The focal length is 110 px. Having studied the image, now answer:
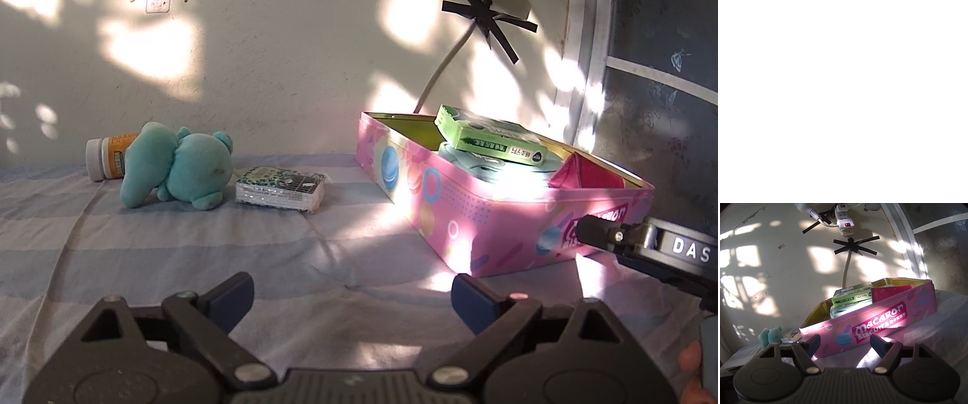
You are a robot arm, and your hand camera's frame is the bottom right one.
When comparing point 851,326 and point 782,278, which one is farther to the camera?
point 782,278

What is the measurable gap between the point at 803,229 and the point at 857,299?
17.10 inches

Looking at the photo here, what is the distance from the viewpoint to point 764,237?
391 millimetres

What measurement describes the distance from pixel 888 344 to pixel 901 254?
1.951 feet

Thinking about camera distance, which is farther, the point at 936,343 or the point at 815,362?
the point at 815,362

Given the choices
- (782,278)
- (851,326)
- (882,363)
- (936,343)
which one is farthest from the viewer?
(782,278)

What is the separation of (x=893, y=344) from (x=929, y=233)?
535mm

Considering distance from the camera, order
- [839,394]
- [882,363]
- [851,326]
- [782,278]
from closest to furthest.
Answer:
1. [839,394]
2. [882,363]
3. [851,326]
4. [782,278]

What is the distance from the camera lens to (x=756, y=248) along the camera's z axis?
398 millimetres

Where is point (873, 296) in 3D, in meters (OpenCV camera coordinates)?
(0.057, -0.027, 0.243)

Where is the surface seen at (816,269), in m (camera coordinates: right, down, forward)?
(-0.136, -0.178, 0.488)

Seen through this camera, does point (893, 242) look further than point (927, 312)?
Yes

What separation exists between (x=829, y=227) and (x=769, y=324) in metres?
0.575

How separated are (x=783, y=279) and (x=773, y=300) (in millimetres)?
122

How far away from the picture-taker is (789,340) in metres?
0.338

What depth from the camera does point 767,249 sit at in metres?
0.416

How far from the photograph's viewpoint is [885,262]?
52.2cm

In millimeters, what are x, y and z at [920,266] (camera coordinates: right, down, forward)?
(383, -221, 481)

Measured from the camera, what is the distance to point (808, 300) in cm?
51.7

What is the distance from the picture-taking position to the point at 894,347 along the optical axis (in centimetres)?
8.2

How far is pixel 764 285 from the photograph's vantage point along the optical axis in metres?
0.461

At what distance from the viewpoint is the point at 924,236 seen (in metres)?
0.360

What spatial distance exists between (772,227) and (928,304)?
71.3 centimetres
